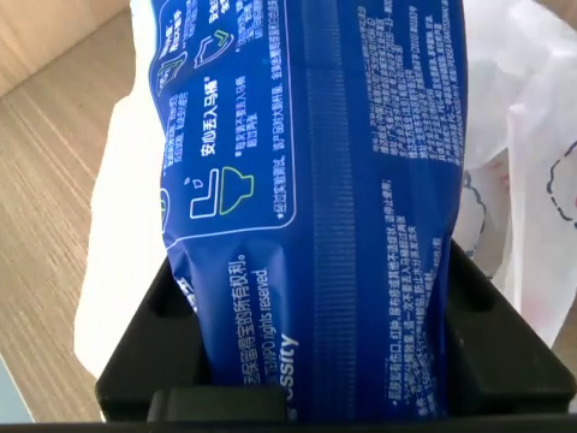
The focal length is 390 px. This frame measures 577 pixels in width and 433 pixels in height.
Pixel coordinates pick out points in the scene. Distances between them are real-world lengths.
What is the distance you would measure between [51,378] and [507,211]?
0.300m

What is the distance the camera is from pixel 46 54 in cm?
39.9

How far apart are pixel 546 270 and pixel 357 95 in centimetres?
16.0

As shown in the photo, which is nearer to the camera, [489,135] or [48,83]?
[489,135]

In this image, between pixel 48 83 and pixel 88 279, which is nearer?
pixel 88 279

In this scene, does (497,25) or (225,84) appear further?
(497,25)

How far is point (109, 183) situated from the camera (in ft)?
0.847

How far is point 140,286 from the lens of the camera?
24.2 cm

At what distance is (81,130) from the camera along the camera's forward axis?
1.172ft

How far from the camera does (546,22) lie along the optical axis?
0.667ft

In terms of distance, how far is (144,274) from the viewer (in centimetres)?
24.2

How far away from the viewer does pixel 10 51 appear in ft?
1.225

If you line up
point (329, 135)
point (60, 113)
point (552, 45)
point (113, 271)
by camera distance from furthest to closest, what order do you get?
1. point (60, 113)
2. point (113, 271)
3. point (552, 45)
4. point (329, 135)

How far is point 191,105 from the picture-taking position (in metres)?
0.078

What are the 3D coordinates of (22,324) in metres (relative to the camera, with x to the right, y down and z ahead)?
(-0.195, 0.079, 0.278)

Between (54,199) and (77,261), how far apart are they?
0.069 m

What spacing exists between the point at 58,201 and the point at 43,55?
184 millimetres

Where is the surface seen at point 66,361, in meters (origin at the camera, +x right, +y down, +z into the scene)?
(-0.152, 0.099, 0.261)

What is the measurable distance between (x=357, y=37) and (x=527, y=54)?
0.182m

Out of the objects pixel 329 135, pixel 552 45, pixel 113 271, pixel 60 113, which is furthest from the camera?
pixel 60 113

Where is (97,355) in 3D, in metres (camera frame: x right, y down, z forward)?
(-0.114, 0.083, 0.230)

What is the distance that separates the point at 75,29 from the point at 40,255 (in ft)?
0.829

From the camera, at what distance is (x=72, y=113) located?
0.369 meters
